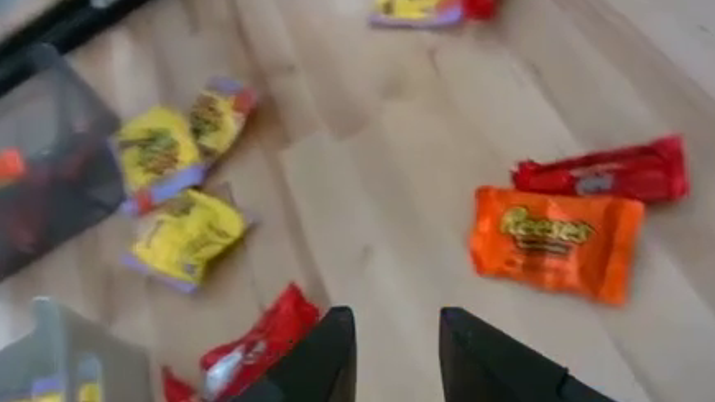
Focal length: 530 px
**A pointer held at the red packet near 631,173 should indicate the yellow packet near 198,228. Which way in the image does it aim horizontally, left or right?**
left

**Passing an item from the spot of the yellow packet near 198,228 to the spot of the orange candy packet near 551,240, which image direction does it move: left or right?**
right

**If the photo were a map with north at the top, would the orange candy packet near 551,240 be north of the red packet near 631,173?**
no

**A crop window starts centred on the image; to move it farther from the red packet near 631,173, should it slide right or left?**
left

